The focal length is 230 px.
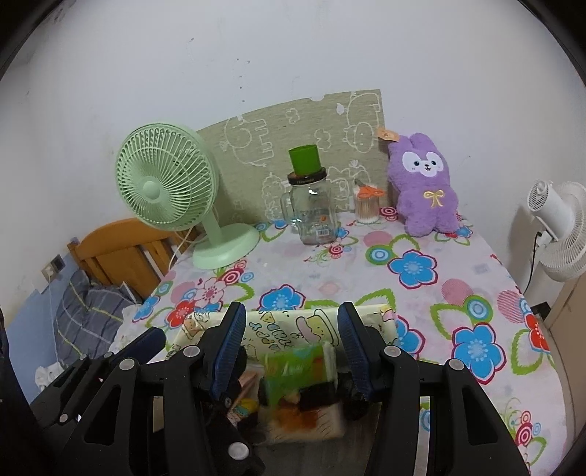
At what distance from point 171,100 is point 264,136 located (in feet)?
0.916

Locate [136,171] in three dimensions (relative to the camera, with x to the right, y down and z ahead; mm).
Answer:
(-266, -136, 305)

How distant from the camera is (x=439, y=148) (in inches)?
16.05

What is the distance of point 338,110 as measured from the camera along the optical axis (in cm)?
41.2

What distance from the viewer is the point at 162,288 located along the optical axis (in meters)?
0.444

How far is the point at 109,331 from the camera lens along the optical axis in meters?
0.621

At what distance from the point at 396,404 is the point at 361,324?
0.155 feet

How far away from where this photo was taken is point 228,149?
0.499 meters

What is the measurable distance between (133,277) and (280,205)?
0.734m

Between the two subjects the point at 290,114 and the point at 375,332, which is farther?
the point at 290,114

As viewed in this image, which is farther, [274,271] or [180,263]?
[180,263]

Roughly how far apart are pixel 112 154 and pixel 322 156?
0.669m

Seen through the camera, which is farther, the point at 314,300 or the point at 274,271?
the point at 274,271

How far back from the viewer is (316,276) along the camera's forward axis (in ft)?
1.215

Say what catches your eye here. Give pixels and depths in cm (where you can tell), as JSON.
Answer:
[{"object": "purple plush rabbit", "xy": [425, 190], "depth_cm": 35.6}, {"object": "white fan", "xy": [560, 230]}]

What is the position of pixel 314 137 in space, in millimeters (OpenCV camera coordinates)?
(52, -252, 458)

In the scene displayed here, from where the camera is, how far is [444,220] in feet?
1.158

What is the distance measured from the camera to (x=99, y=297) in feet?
2.350
